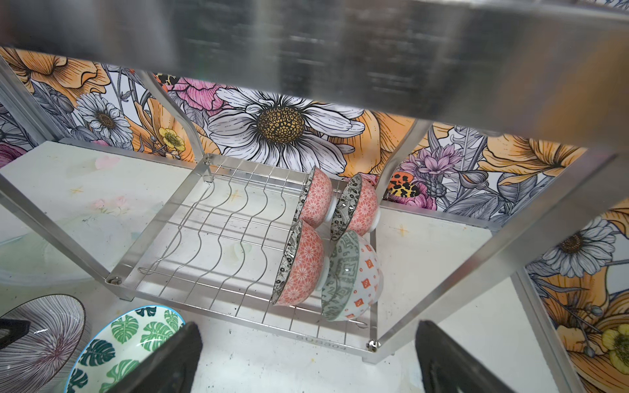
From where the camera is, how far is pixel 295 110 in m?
0.434

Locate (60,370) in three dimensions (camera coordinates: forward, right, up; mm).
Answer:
(270, -307, -187)

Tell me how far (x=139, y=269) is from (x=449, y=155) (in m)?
0.607

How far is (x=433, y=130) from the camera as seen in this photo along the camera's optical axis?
1.350 ft

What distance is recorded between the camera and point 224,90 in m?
0.433

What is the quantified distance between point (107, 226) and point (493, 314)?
71.9 centimetres

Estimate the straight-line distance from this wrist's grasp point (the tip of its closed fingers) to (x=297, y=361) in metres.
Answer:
0.266

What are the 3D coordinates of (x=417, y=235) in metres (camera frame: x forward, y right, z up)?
(0.469, 0.232, -0.055)

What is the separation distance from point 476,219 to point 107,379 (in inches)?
28.49

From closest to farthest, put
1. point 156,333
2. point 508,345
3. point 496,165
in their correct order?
point 156,333
point 508,345
point 496,165

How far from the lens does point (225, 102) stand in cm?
45.0

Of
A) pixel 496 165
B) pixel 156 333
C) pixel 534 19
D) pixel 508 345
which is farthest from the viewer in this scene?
pixel 496 165

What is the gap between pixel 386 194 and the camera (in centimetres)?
54.2

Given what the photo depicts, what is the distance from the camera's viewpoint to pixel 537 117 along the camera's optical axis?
0.068m

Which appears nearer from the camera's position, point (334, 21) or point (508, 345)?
point (334, 21)

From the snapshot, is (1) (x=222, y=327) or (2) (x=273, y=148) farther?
(2) (x=273, y=148)

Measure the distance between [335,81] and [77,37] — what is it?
96mm

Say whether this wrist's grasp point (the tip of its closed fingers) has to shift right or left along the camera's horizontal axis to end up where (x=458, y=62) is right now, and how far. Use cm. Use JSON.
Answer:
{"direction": "right", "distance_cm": 4.5}

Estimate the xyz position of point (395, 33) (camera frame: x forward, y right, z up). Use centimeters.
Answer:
(6.2, 2.5, 4.6)

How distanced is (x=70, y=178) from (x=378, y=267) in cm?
66.9

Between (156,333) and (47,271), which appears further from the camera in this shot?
(47,271)

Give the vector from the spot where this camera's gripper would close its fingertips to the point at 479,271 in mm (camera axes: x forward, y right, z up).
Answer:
(38, 104, 15)

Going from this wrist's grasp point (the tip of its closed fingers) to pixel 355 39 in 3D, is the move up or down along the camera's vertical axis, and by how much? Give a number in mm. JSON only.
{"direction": "up", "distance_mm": 97}

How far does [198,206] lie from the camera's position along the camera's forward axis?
1.544ft

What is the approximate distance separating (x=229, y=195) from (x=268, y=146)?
13.6 centimetres

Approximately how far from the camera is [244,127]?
1.580ft

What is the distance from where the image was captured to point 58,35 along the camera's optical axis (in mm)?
82
